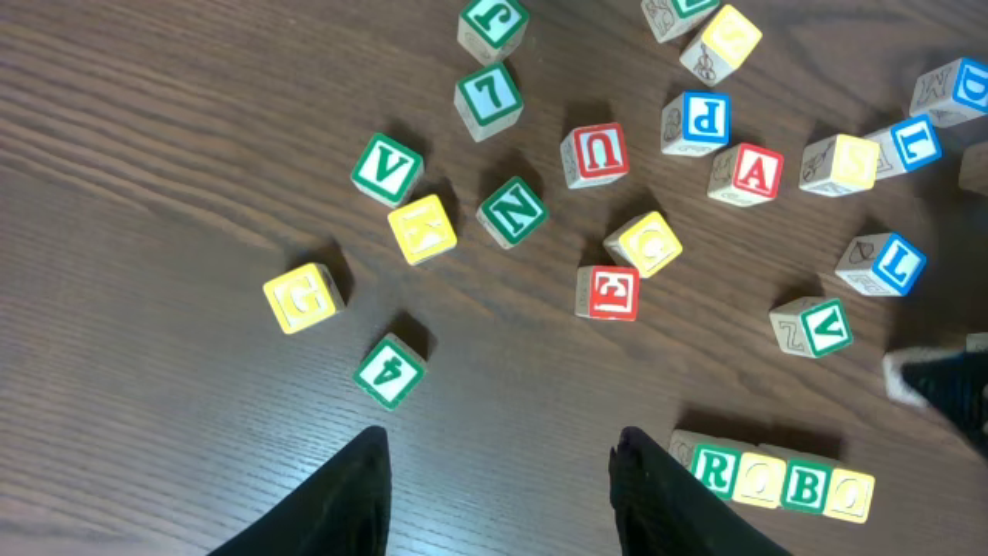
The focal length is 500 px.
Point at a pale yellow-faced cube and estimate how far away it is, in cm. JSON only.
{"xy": [852, 485], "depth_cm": 30.6}
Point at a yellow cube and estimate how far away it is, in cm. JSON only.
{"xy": [420, 223], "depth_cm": 27.7}
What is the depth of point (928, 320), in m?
0.349
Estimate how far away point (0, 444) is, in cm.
27.6
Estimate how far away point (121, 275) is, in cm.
28.6
